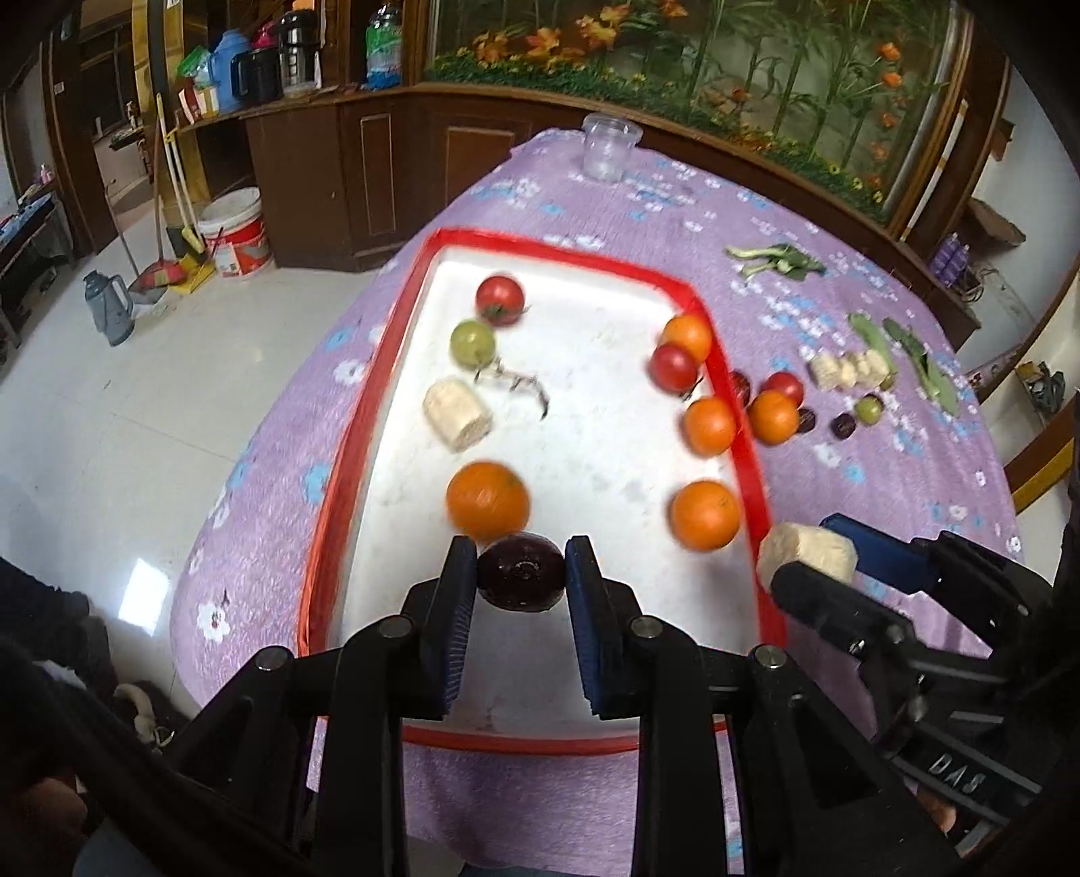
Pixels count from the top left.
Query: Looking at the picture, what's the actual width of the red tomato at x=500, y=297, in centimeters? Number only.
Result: 3.0
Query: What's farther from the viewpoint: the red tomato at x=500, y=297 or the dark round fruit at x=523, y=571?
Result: red tomato
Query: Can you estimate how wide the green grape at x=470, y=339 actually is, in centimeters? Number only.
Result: 2.5
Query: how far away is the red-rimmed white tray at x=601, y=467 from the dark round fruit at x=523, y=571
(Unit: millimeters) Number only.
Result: 114
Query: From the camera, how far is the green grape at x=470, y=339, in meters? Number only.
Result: 0.219
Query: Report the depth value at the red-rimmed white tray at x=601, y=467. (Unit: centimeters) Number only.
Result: 21.5
